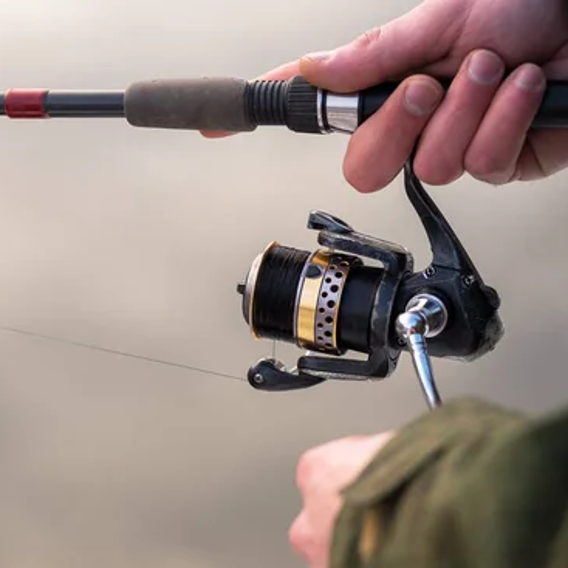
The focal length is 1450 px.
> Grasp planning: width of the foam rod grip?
2.3 cm
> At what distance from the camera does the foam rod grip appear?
67.5 cm
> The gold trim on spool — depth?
64.4 cm
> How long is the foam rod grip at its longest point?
5.6 cm
